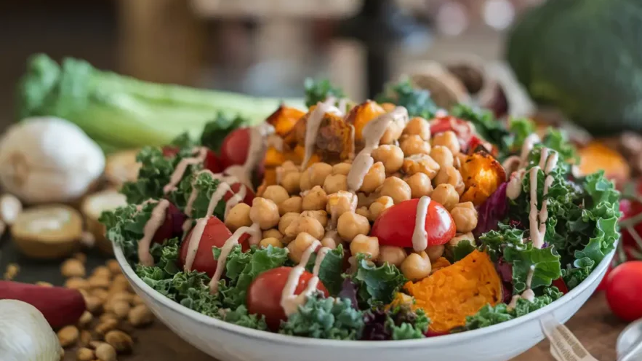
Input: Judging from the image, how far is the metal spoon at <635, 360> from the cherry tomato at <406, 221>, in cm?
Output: 11.4 cm.
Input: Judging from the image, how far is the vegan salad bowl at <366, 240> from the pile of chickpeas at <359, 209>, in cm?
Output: 2.4 cm.
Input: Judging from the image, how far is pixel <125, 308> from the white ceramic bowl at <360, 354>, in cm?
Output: 14.9 cm.
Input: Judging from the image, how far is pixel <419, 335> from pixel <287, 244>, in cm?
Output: 7.3 cm.
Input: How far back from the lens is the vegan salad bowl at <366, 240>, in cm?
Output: 44.2 cm.
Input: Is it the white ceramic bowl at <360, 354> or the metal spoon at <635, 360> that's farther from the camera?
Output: The metal spoon.
